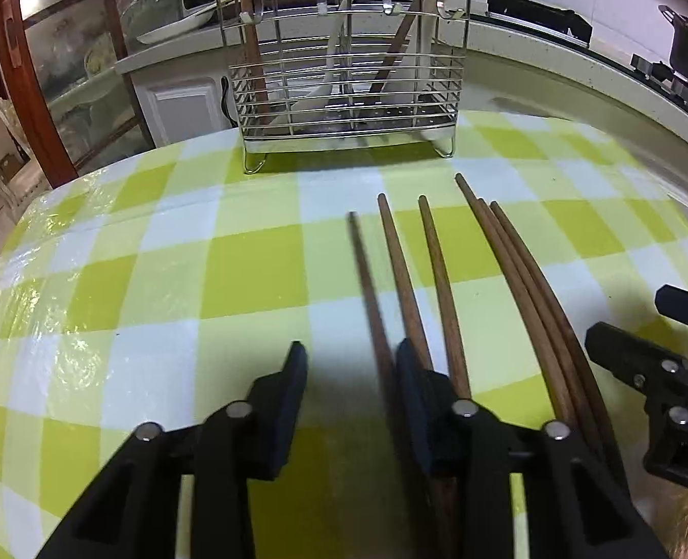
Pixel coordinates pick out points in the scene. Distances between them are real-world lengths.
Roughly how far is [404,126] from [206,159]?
16.8 cm

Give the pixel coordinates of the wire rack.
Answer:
[347, 86]

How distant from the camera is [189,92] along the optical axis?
540 millimetres

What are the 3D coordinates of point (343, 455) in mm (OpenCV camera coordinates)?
(-1, 67, 106)

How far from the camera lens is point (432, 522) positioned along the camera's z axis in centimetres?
8.7

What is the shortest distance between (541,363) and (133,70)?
2.986 ft

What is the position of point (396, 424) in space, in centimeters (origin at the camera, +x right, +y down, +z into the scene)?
(2.0, 5.7, 11.3)

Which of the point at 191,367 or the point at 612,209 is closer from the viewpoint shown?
the point at 191,367

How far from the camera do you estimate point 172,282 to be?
0.161 meters

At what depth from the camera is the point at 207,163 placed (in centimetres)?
23.6

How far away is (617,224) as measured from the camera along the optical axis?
17.6 centimetres

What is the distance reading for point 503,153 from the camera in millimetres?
231

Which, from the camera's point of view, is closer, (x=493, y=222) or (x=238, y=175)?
(x=493, y=222)

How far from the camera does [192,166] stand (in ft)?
0.775

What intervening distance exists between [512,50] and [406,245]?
33.1cm

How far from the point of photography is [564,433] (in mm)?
58

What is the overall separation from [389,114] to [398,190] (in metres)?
0.053

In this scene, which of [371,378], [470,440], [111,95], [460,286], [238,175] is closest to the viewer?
[470,440]
